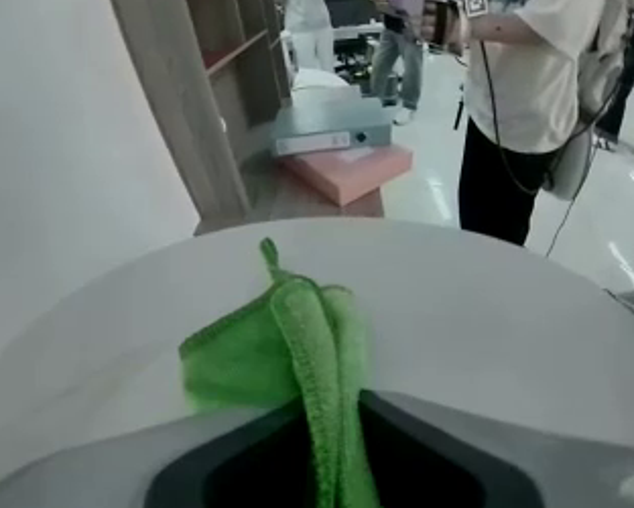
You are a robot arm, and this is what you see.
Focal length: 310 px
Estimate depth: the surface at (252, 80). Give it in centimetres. 102 centimetres
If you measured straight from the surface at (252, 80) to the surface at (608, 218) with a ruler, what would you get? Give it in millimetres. 2053 millimetres
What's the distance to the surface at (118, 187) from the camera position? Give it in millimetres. 466 millimetres
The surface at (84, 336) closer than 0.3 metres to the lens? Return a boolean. true
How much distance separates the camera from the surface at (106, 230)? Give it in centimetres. 44 centimetres
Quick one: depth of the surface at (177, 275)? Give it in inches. 7 inches
